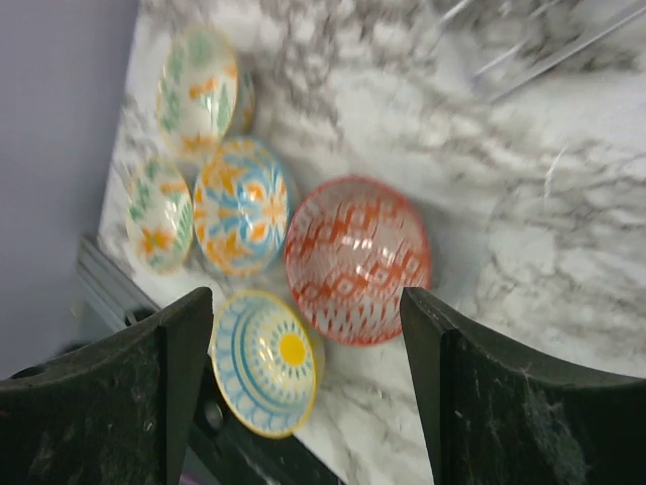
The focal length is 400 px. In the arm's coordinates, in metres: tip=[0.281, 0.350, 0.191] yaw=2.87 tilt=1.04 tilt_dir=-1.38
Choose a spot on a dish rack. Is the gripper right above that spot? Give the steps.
Dish rack: pixel (515, 19)
Spot straight below the gripper: (455, 268)
Error right in the picture ~ 0.042 m
Error up in the picture ~ 0.164 m
Picture right, in the arm's axes = (cos(yaw), sin(yaw)) = (cos(2.87), sin(2.87)) = (-0.963, 0.268)
Picture up, in the arm's axes = (-sin(yaw), cos(yaw)) = (-0.268, -0.963)
Move = error right * picture right + error up * picture up = 0.042 * (-0.963, 0.268) + 0.164 * (-0.268, -0.963) = (-0.084, -0.147) m
New position = tip + move = (0.281, 0.350) + (-0.084, -0.147) = (0.197, 0.203) m
Distance to move = sqrt((-0.084)**2 + (-0.147)**2) = 0.169 m
Lined up (within 0.02 m)? 0.169 >= 0.02, so no
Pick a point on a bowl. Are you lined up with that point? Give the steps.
Bowl: pixel (357, 247)
Spot straight below the gripper: (455, 268)
Error right in the picture ~ -0.075 m
Error up in the picture ~ 0.015 m
Picture right, in the arm's axes = (cos(yaw), sin(yaw)) = (cos(2.87), sin(2.87)) = (-0.963, 0.268)
Picture up, in the arm's axes = (-sin(yaw), cos(yaw)) = (-0.268, -0.963)
Move = error right * picture right + error up * picture up = -0.075 * (-0.963, 0.268) + 0.015 * (-0.268, -0.963) = (0.068, -0.035) m
New position = tip + move = (0.281, 0.350) + (0.068, -0.035) = (0.349, 0.315) m
Distance to move = sqrt(0.068**2 + (-0.035)**2) = 0.076 m
Lined up (within 0.02 m)? 0.076 >= 0.02, so no
